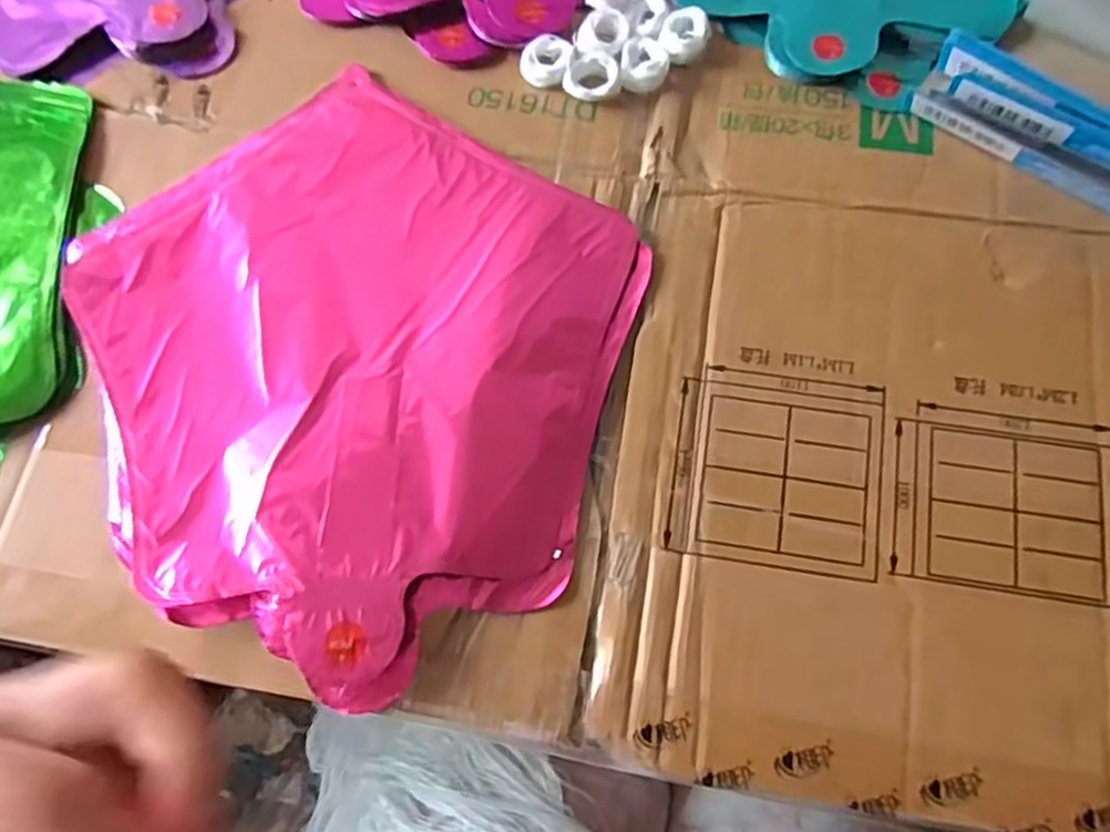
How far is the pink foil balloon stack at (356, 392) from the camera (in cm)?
33.3
